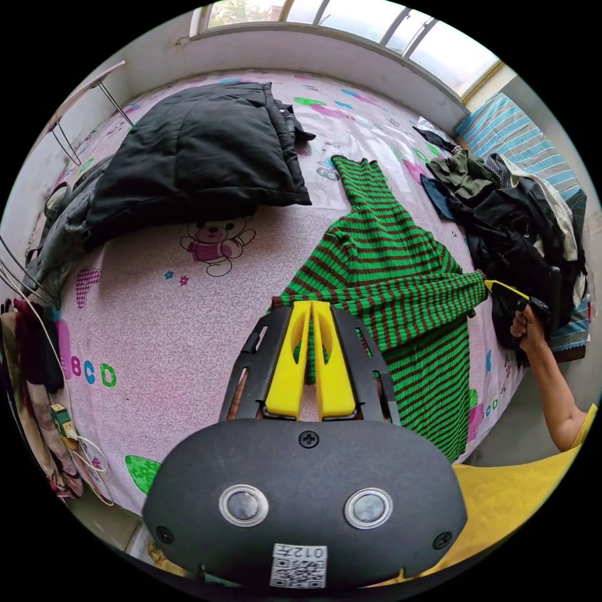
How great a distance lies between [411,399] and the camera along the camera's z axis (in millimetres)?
269

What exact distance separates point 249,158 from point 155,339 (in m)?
0.300

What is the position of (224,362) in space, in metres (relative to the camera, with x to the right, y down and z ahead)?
(-0.113, 0.079, 0.227)

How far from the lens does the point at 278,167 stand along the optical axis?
8.23 inches

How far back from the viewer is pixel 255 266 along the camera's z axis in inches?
10.16

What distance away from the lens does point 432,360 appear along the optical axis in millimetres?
292

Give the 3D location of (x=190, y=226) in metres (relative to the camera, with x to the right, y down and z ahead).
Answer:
(-0.195, -0.136, 0.249)

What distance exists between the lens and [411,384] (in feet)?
0.897

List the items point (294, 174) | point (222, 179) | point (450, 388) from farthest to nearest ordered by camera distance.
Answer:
point (450, 388) → point (294, 174) → point (222, 179)

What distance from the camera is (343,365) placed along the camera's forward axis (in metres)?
0.079

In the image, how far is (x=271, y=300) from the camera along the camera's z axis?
24.1 cm

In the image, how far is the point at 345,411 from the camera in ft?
0.199

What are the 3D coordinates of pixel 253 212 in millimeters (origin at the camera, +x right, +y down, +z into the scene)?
(-82, -150, 254)

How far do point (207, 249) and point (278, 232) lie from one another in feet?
0.386

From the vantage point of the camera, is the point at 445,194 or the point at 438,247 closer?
the point at 438,247

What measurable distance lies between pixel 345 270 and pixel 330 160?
0.305 meters

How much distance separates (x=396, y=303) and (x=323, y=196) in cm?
24.5

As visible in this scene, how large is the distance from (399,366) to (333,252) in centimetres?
22.6

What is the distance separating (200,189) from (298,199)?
5.44 inches

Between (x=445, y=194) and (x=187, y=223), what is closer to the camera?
(x=187, y=223)

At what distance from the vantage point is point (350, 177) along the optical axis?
0.331m

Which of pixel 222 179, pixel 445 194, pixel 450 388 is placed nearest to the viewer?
pixel 222 179
